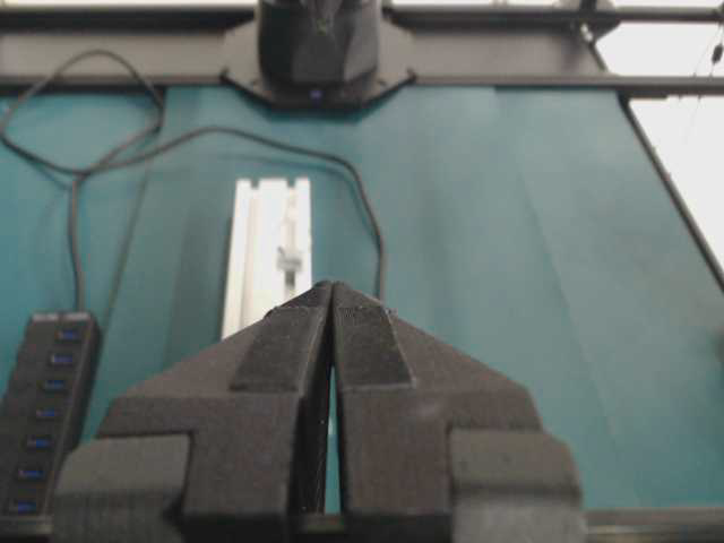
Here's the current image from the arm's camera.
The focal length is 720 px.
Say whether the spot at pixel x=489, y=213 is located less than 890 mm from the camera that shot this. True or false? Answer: true
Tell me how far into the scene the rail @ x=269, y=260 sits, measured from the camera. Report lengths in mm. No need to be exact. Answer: 537
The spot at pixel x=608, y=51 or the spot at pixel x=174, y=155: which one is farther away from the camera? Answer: spot at pixel x=608, y=51
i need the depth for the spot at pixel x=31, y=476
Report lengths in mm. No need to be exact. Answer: 412
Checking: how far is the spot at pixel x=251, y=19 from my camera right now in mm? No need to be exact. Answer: 796
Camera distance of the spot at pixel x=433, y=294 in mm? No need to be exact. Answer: 536
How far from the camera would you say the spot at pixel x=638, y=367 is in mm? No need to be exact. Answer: 488
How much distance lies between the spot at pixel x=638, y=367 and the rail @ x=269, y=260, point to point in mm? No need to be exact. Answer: 270
